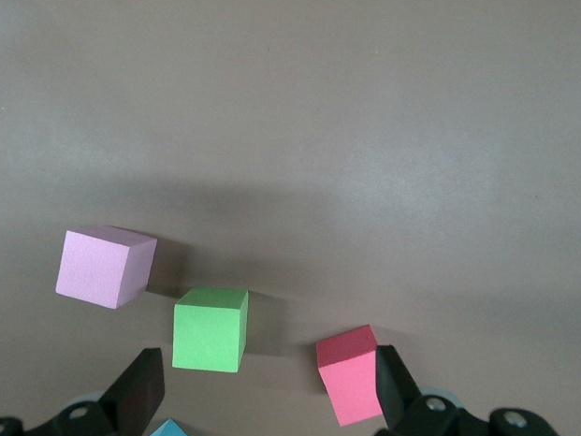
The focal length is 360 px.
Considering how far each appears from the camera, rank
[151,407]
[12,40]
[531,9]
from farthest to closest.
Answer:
[12,40] > [531,9] > [151,407]

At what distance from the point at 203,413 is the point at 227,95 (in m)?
0.341

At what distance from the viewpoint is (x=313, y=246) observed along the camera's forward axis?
1.225 ft

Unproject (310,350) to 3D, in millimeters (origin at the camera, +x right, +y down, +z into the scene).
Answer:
(21, 140, 382)

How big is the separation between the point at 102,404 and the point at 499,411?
0.117 meters

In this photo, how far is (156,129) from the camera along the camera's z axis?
37.6 cm

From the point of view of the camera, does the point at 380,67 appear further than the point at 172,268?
No

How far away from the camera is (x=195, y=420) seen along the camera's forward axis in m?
0.396

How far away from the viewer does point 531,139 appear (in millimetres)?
350

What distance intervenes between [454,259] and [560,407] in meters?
0.190

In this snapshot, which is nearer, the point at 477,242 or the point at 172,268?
the point at 477,242

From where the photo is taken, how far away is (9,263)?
0.398 meters

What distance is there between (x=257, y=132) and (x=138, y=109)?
0.416 feet

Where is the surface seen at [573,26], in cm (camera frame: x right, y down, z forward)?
(26.9, -18.2, 34.1)

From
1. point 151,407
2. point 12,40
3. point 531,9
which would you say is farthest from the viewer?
point 12,40

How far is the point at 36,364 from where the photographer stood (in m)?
0.405

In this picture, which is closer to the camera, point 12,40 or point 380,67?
point 380,67

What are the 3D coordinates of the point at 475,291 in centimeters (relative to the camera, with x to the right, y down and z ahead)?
(18.9, 7.5, 36.5)

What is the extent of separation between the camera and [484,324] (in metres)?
0.366

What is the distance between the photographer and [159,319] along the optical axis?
39.1cm

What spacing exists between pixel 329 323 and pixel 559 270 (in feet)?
0.779

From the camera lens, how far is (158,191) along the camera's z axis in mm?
381

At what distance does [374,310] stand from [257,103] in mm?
243
